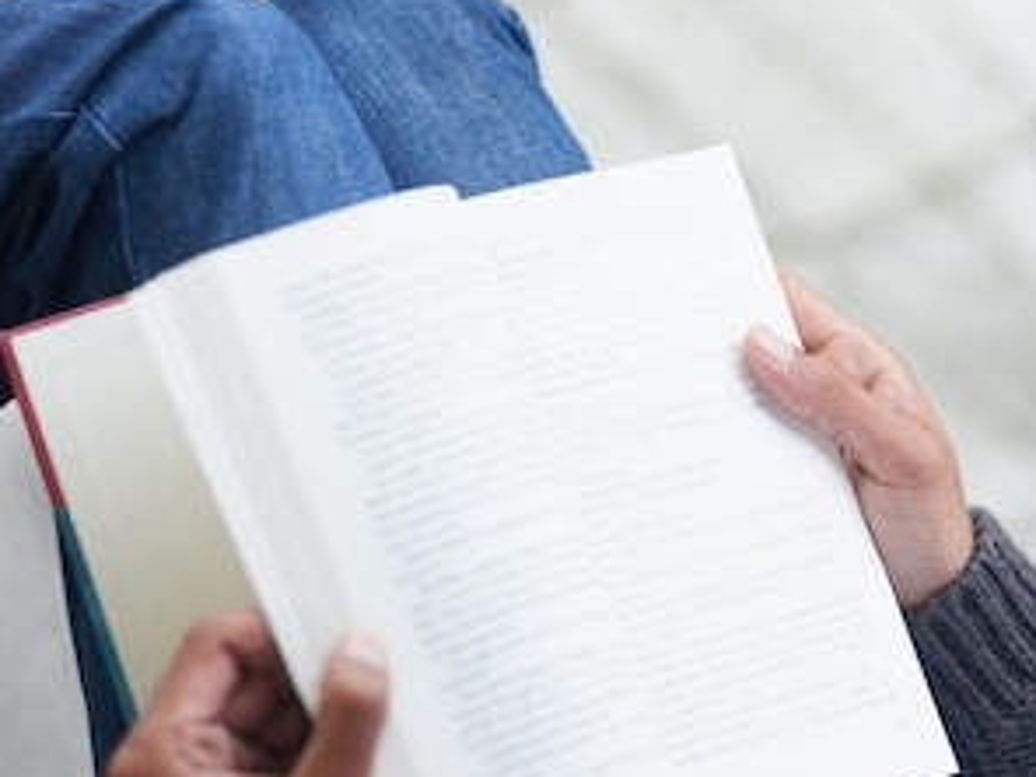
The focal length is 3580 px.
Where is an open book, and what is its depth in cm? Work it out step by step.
Pixel: (502, 523)
Opposite edges: (124, 299), (943, 775)
Size in pixels = √((943 − 124)² + (775 − 299)²) = 947 px
True size ≈ 29.2 cm
Distance from the camera = focal length × true size ÷ size in pixels = 3580 × 29.2 ÷ 947 = 110.4 cm
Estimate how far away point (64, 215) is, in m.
1.195
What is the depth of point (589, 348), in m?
1.128
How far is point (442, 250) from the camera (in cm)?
110.6
